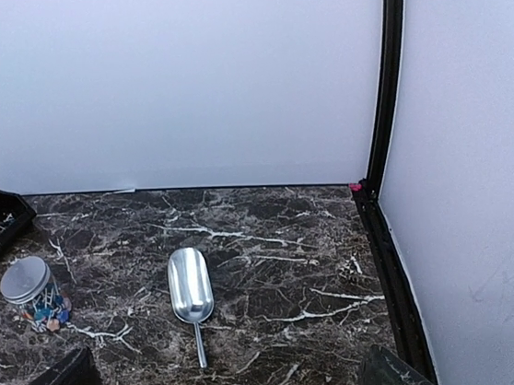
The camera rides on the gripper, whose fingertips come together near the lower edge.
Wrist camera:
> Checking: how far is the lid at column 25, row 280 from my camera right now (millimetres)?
386mm.
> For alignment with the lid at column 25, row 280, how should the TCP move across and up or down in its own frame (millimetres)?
Left: 296mm and down: 174mm.
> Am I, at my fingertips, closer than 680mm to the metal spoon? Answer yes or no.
Yes.
